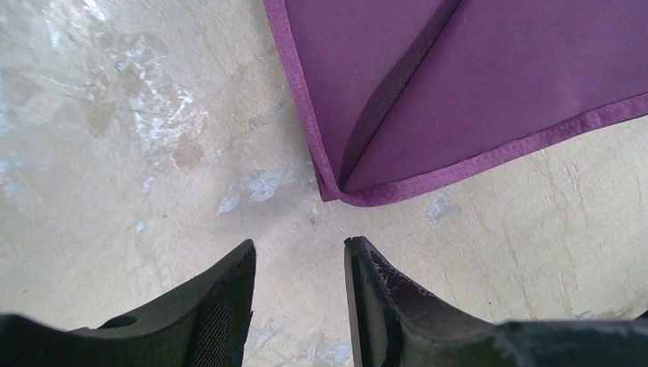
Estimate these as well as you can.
point (133,179) depth value: 16.8 cm
point (609,188) depth from viewpoint: 20.7 cm
depth of point (568,76): 16.6 cm
point (1,244) z distance from camera: 17.3 cm
point (350,162) z distance from camera: 17.1 cm
